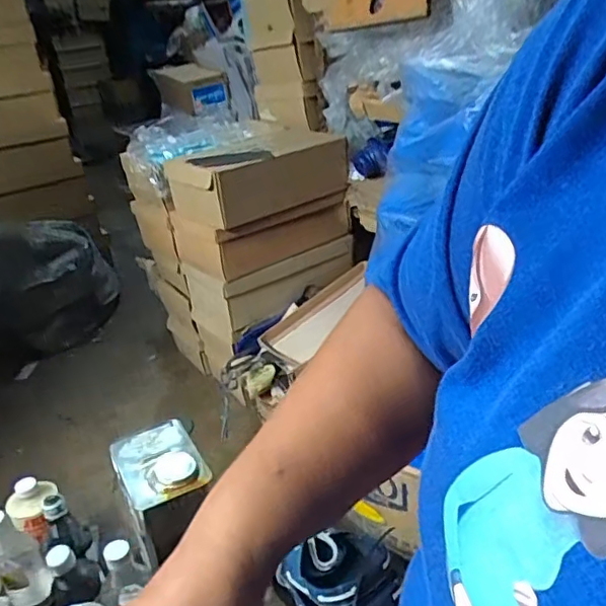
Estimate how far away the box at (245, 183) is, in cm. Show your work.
Edges: (172, 202), (346, 154)
Real size ~ 35.2 cm
Size in pixels = sqrt((346 - 172)**2 + (202 - 154)**2) = 180 px
Focal length ~ 580 px
Depth = focal length * real size / size in pixels = 580 * 35.2 / 180 = 113.4 cm
